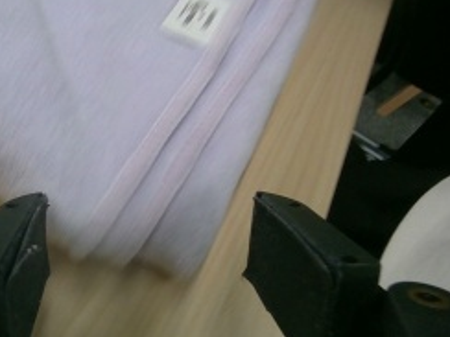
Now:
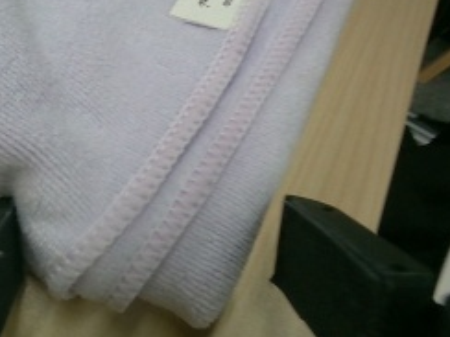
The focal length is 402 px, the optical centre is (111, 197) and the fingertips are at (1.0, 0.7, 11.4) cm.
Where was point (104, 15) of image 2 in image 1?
[106, 27]
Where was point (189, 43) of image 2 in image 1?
[173, 55]
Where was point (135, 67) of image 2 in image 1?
[129, 71]
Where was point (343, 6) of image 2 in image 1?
[302, 27]
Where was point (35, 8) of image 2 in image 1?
[53, 18]
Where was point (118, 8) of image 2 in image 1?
[118, 21]
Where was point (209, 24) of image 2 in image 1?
[190, 41]
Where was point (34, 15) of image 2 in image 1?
[52, 25]
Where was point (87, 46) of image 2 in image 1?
[92, 53]
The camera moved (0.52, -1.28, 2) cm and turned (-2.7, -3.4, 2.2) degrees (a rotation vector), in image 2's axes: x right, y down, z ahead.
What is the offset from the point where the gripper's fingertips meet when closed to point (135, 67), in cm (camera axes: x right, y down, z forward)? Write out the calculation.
In image 1: (129, 71)
Lens distortion: small
Corrected for the turn = (129, 71) rotated by (2.7, 3.4, -2.2) degrees = (148, 48)
Shift in y = 48 − 67 = -19 px
Pixels from centre = 48 − 197 = -149 px
Depth = (focal length × move down − pixels from centre × move ahead) ÷ shift = (402 × (-1.28) − (-149) × 2) ÷ (-19) = (-514.56 − (-298)) ÷ (-19) = -216.56 ÷ (-19) = 11.4 cm
Right of the camera = (x − centre x) × depth ÷ focal length = (135 − 111) × 11.4 ÷ 402 = 0.7 cm
Down from the camera = (y − centre y) × depth ÷ focal length = (67 − 197) × 11.4 ÷ 402 = -3.7 cm
Offset = (right, down, depth) − fingertips = (0.7, -3.7, 11.4) − (1.0, 0.7, 11.4) = (-0.3, -4.4, 0.0) cm
Between the fingers? no
